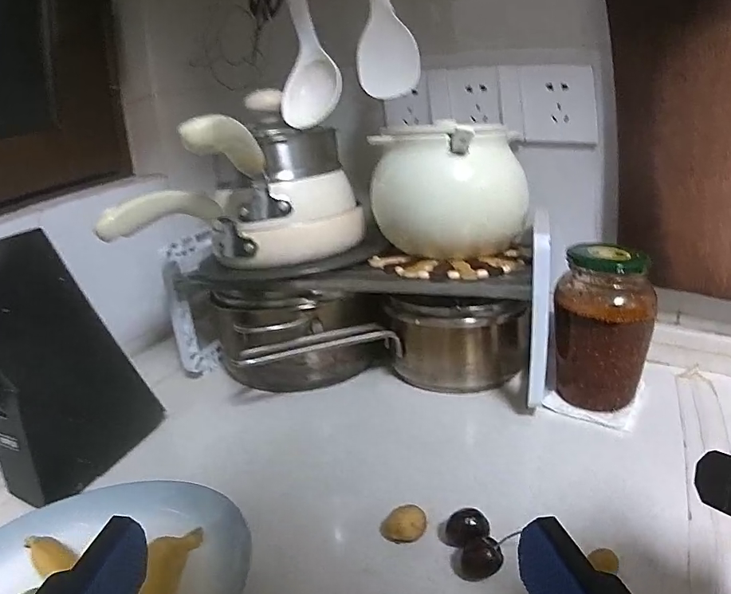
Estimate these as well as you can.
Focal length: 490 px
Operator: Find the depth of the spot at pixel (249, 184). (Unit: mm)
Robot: The depth is 471 mm.
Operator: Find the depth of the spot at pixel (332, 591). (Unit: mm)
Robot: The depth is 260 mm.
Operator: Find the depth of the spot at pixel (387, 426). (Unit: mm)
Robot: The depth is 438 mm.
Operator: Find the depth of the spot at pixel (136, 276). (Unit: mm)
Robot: The depth is 544 mm.
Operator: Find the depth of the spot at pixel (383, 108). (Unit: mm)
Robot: The depth is 588 mm.
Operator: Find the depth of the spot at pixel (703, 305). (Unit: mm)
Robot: The depth is 476 mm.
